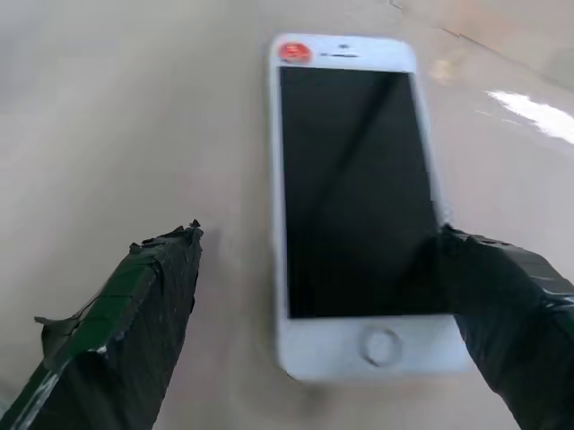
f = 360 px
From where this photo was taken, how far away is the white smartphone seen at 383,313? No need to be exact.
I'd say 9 centimetres.
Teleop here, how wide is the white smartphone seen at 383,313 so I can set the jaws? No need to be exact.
Approximately 5 centimetres.
